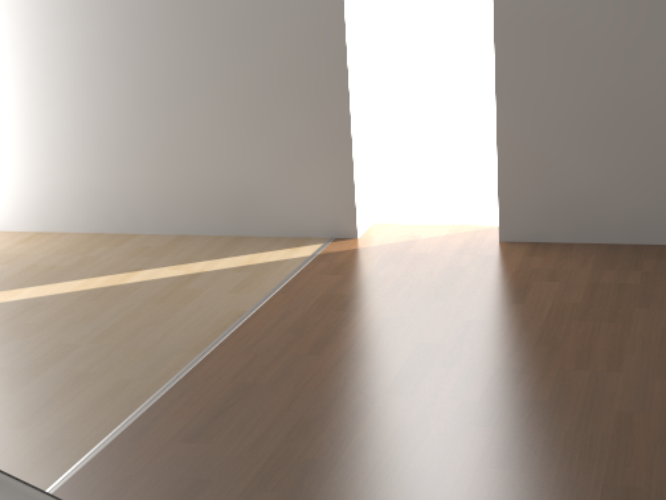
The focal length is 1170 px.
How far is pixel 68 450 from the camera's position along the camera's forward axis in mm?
3606

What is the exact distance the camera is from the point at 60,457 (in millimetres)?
3564

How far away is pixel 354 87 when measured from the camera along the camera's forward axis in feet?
18.7

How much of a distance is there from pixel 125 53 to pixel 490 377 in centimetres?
289

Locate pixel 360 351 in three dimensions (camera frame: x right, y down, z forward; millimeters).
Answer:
(101, 369, 4292)

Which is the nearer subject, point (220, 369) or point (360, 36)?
point (220, 369)

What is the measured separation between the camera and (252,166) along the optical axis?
588 centimetres

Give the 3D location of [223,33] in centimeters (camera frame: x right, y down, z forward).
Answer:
(-54, -106, 574)

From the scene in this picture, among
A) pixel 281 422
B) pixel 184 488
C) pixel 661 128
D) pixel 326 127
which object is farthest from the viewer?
pixel 326 127

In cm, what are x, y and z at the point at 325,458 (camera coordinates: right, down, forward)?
(-2, 61, 345)

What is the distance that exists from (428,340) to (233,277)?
1259mm

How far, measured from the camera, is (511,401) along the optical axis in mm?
3770

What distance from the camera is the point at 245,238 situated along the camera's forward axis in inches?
234

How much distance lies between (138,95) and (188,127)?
31cm

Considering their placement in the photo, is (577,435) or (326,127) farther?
(326,127)

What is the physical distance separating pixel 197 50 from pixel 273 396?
2.43 meters

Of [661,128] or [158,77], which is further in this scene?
[158,77]

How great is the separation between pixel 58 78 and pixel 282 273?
5.67 ft

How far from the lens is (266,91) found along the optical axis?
575 cm

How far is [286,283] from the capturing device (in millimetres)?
5158

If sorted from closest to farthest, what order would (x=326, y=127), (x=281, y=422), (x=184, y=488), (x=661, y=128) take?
(x=184, y=488), (x=281, y=422), (x=661, y=128), (x=326, y=127)

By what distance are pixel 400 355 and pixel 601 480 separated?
3.78ft

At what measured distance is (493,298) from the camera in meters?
4.79
